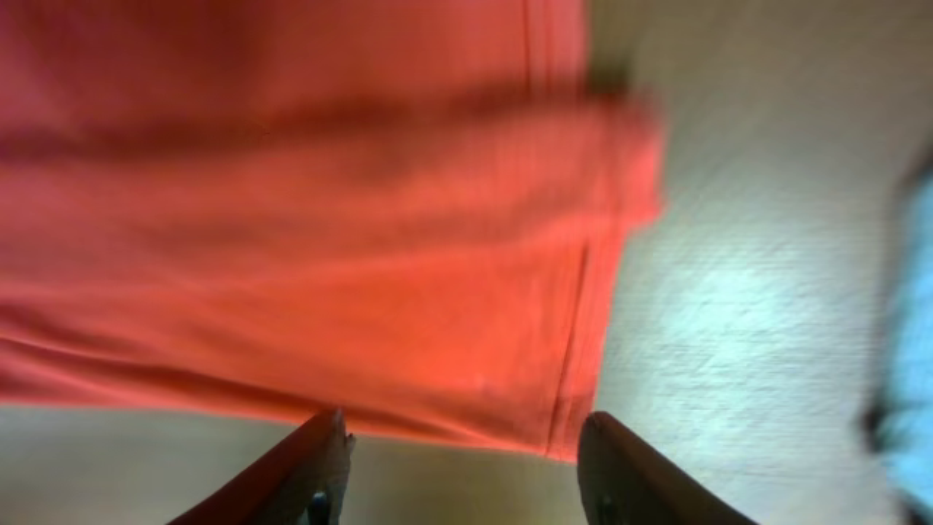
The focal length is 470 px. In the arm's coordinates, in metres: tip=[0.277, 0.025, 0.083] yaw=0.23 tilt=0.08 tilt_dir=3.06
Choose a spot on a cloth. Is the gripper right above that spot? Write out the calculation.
Cloth: at (906, 429)
Where the gripper would land: (483, 259)
Gap right in the image ≈ 0.164 m
Gap up in the image ≈ -0.060 m
Image right, in the arm's axes = (cos(yaw), sin(yaw)) = (cos(0.23), sin(0.23)) = (0.974, 0.228)
Image up, in the arm's axes = (-sin(yaw), cos(yaw)) = (-0.228, 0.974)
Move = gap right · image right + gap up · image up = 0.164 · (0.974, 0.228) + (-0.060) · (-0.228, 0.974) = (0.173, -0.021) m
Goal = tip + move = (0.277, 0.025) + (0.173, -0.021) = (0.450, 0.004) m
Distance to move = √(0.173² + (-0.021)²) = 0.174 m
Lined up (within 0.02 m)? 0.174 ≥ 0.02, so no
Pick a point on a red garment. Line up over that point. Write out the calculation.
Red garment: at (312, 231)
Where the gripper would land: (483, 259)
Gap right in the image ≈ -0.066 m
Gap up in the image ≈ 0.009 m
Image right, in the arm's axes = (cos(yaw), sin(yaw)) = (cos(0.23), sin(0.23)) = (0.974, 0.228)
Image up, in the arm's axes = (-sin(yaw), cos(yaw)) = (-0.228, 0.974)
Move = gap right · image right + gap up · image up = -0.066 · (0.974, 0.228) + 0.009 · (-0.228, 0.974) = (-0.066, -0.006) m
Goal = tip + move = (0.277, 0.025) + (-0.066, -0.006) = (0.211, 0.019) m
Distance to move = √((-0.066)² + (-0.006)²) = 0.066 m
Lined up to begin with (within 0.02 m)? 0.066 ≥ 0.02, so no
